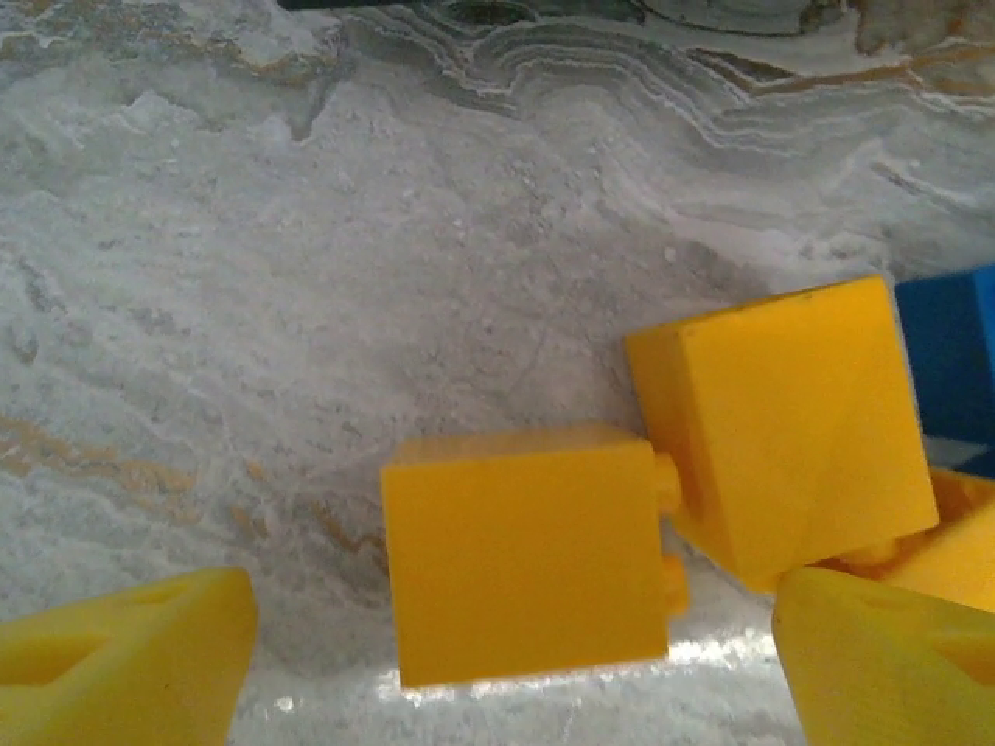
Question: Which direction, left or right in the image, do you nudge the yellow brick at x=779, y=404 to move it nearer the yellow lego at x=530, y=568?
Answer: left

Question: To help a person at the camera spot the yellow lego at x=530, y=568, should I tell them it's left or right of the adjacent blue brick at x=949, y=310?
Answer: left

Question: With pixel x increasing to the right, is the adjacent blue brick at x=949, y=310's x-coordinate minus the image centre's x negative or positive?
Answer: positive

Question: Suppose the yellow brick at x=779, y=404 and a cup placed at the exact middle of the image trade positions. Which way does the yellow brick at x=779, y=404 travel, left or right?
Answer: left

